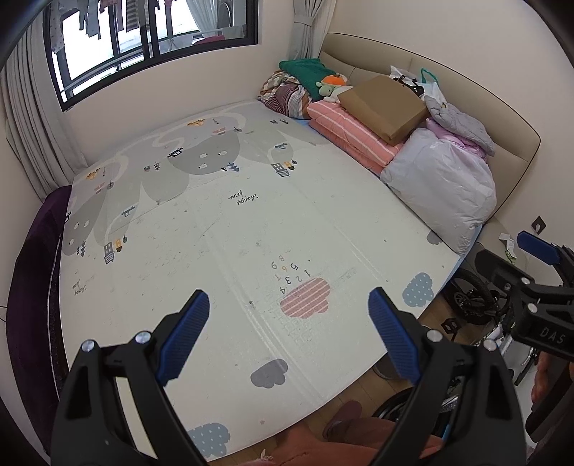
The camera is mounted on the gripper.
The camera depth at the surface at (100,245) is 0.665m.
The distance between the camera and the surface at (259,127) comes out to 1.208m.
The surface at (335,334) is at a depth of 0.557m.
